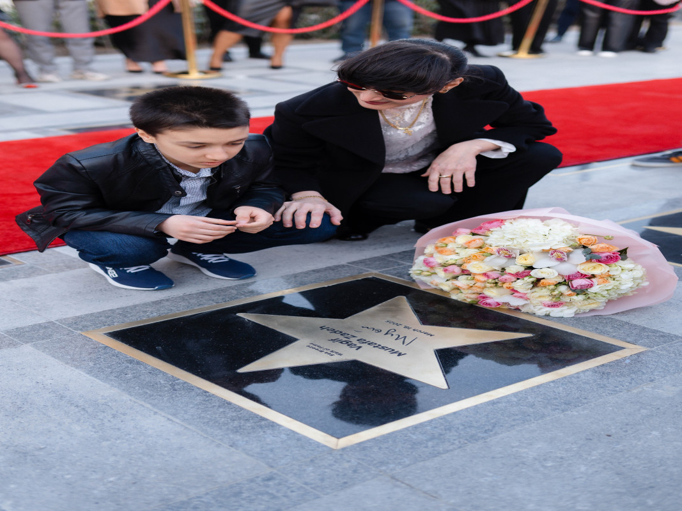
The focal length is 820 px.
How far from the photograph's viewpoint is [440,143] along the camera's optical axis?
308cm

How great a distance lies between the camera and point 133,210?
2.70m

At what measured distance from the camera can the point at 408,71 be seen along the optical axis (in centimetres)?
247

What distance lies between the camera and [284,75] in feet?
26.5

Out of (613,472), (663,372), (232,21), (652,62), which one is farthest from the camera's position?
(652,62)

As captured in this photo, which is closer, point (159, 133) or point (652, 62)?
point (159, 133)

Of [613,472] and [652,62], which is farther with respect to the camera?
[652,62]

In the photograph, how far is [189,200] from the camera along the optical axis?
2.77 meters

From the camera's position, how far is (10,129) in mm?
5043

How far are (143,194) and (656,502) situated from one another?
176 cm

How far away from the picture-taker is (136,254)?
264cm

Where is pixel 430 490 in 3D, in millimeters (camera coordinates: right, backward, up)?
(172, -1578, -450)

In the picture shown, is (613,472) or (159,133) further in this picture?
(159,133)

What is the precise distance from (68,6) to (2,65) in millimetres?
2387

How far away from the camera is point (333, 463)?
1.66 meters

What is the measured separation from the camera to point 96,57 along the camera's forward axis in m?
9.86

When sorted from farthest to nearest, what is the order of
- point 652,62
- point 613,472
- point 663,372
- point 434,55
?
point 652,62 → point 434,55 → point 663,372 → point 613,472

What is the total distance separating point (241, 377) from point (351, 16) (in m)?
6.47

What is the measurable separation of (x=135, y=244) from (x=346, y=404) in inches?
41.2

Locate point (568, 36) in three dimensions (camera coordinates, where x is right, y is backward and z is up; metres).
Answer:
(3.85, -13.97, 3.71)

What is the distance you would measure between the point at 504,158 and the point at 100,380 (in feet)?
5.89

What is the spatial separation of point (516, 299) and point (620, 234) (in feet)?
1.27

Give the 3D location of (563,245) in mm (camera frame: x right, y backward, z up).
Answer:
(660, -2451, 29)
